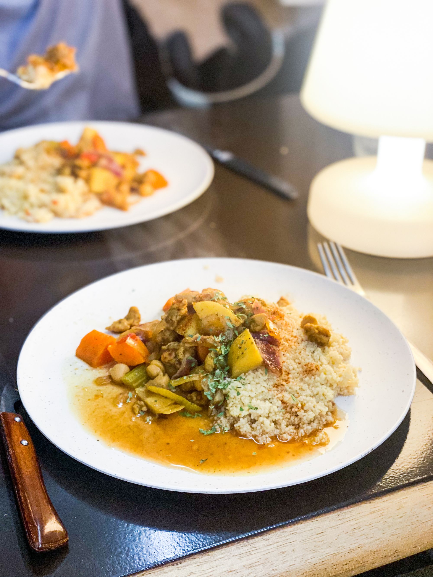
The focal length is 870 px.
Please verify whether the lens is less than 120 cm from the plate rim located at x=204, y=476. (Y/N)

Y.

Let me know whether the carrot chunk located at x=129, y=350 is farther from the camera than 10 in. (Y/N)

Y.

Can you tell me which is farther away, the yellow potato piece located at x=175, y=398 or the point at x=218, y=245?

It's the point at x=218, y=245.

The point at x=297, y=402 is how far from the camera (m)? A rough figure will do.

It's roughly 0.54 m from the lens.

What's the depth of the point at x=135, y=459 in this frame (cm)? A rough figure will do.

That's 51 cm.

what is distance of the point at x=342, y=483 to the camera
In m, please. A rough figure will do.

The depth is 0.51 m.

